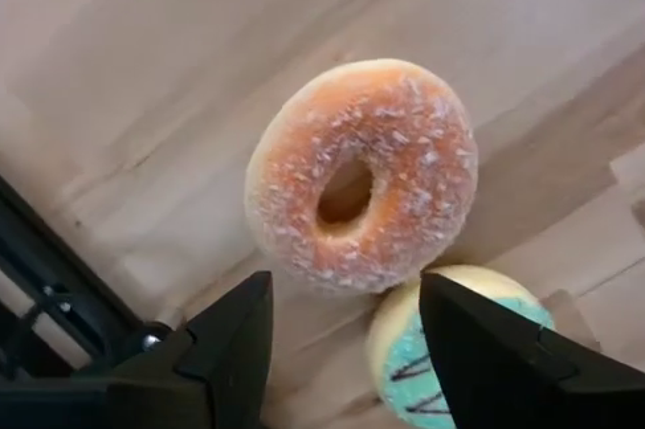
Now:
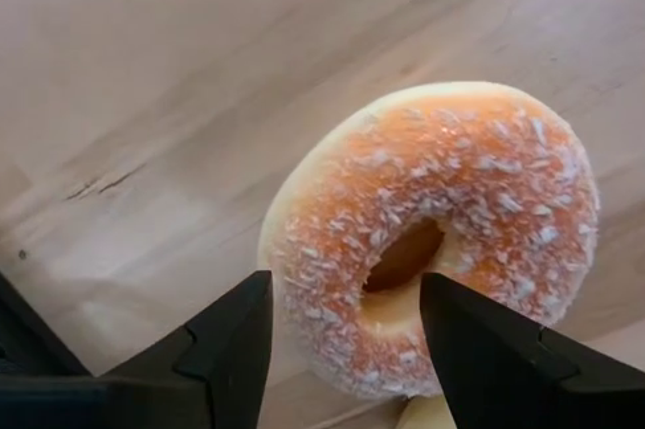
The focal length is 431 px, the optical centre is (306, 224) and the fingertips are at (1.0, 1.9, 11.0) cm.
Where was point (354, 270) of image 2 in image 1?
[305, 197]
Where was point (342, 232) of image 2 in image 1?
[293, 170]
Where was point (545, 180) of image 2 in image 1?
[423, 120]
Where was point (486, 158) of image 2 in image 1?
[379, 108]
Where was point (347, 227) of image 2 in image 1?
[296, 166]
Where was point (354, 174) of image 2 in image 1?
[296, 130]
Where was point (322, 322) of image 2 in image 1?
[289, 237]
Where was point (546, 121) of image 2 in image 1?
[420, 80]
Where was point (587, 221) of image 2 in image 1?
[462, 147]
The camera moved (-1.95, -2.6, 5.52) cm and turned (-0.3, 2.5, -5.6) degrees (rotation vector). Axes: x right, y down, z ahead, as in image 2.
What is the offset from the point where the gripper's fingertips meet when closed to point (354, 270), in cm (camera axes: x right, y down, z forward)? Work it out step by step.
In image 1: (305, 197)
Lens distortion: small
Corrected for the turn = (305, 197) rotated by (0.3, -2.5, 5.6) degrees = (289, 194)
Disparity in y = 194 − 270 = -76 px
Pixels from centre = 194 − 224 = -30 px
Depth = (focal length × move down − pixels from centre × move ahead) ÷ disparity = (431 × (-2.6) − (-30) × 5.52) ÷ (-76) = (-1120.6 − (-165.6)) ÷ (-76) = -955 ÷ (-76) = 12.6 cm
Right of the camera = (x − centre x) × depth ÷ focal length = (354 − 306) × 12.6 ÷ 431 = 1.4 cm
Down from the camera = (y − centre y) × depth ÷ focal length = (270 − 224) × 12.6 ÷ 431 = 1.3 cm
Offset = (right, down, depth) − fingertips = (1.4, 1.3, 12.6) − (1.0, 1.9, 11.0) = (0.4, -0.6, 1.6) cm
Between the fingers? no
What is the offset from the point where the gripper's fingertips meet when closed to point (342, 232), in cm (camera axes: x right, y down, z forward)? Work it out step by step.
In image 1: (293, 170)
Lens distortion: small
Corrected for the turn = (293, 170) rotated by (0.3, -2.5, 5.6) degrees = (280, 166)
Disparity in y = 166 − 232 = -66 px
Pixels from centre = 166 − 224 = -58 px
Depth = (focal length × move down − pixels from centre × move ahead) ÷ disparity = (431 × (-2.6) − (-58) × 5.52) ÷ (-66) = (-1120.6 − (-320.16)) ÷ (-66) = -800.44 ÷ (-66) = 12.1 cm
Right of the camera = (x − centre x) × depth ÷ focal length = (342 − 306) × 12.1 ÷ 431 = 1.0 cm
Down from the camera = (y − centre y) × depth ÷ focal length = (232 − 224) × 12.1 ÷ 431 = 0.2 cm
Offset = (right, down, depth) − fingertips = (1.0, 0.2, 12.1) − (1.0, 1.9, 11.0) = (0.0, -1.7, 1.1) cm
Between the fingers? no
